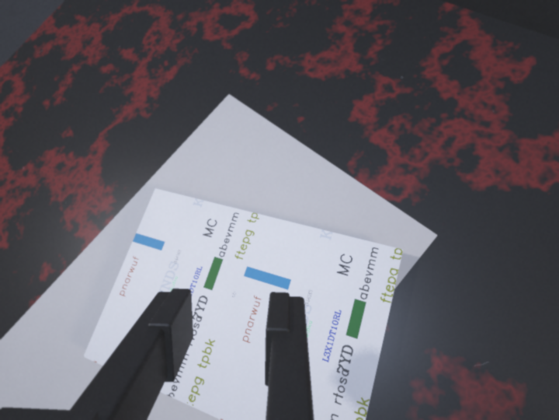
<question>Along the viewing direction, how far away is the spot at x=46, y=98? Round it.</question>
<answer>About 36 centimeters</answer>
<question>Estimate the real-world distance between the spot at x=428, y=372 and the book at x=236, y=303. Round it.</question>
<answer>About 12 centimeters</answer>
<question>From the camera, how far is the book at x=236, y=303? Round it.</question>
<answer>About 23 centimeters</answer>
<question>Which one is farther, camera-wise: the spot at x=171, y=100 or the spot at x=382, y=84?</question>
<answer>The spot at x=171, y=100</answer>
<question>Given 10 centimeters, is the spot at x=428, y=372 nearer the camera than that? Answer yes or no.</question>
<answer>No</answer>
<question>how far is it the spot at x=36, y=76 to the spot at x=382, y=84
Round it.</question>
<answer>About 36 centimeters</answer>
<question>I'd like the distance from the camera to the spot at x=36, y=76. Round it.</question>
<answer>About 37 centimeters</answer>
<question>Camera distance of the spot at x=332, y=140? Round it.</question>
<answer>About 27 centimeters</answer>
